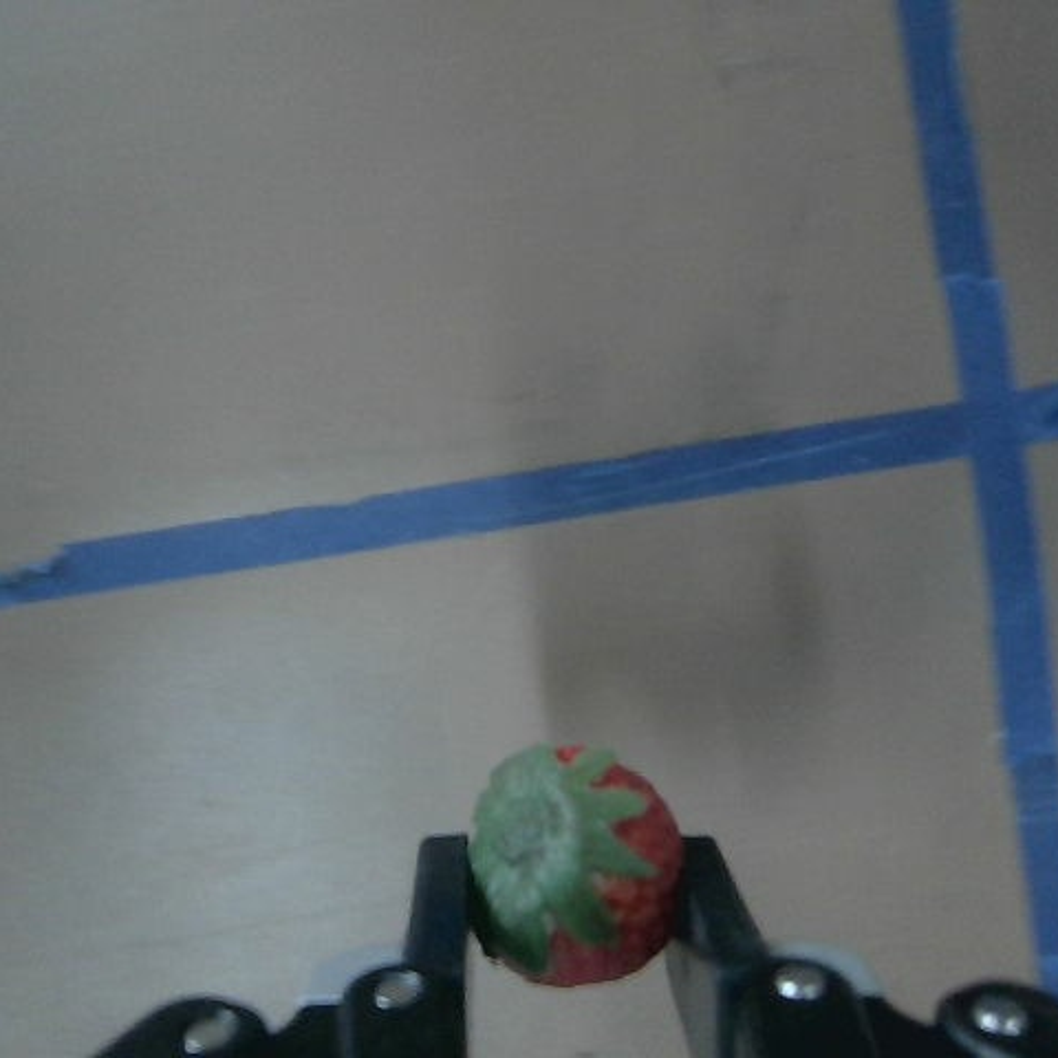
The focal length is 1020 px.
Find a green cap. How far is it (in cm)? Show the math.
Pixel: (571, 865)
Opposite edges: (538, 745), (582, 943)
Size in the image = sqrt((582 - 538)^2 + (943 - 745)^2) = 203 px
Real size: about 2.9 cm
Depth = focal length * real size / size in the image = 1020 * 2.9 / 203 = 14.6 cm
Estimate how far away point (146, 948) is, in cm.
20.0
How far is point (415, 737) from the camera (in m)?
0.194
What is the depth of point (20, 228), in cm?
18.8
